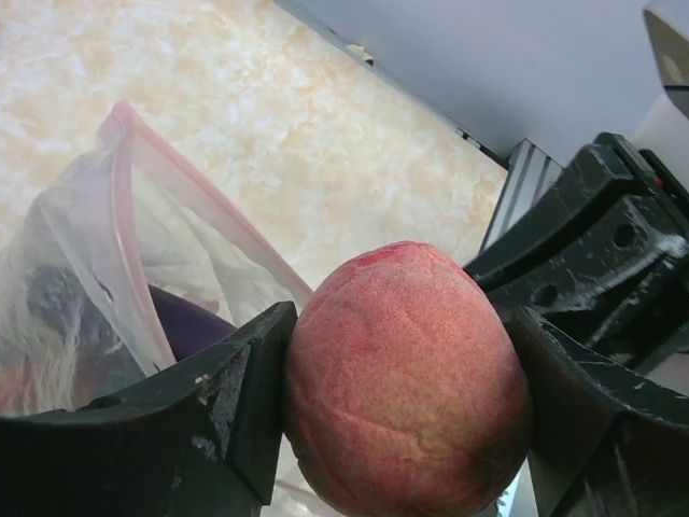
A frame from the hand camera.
* **gap fingertips the food at <408, 409>:** 5.0 cm
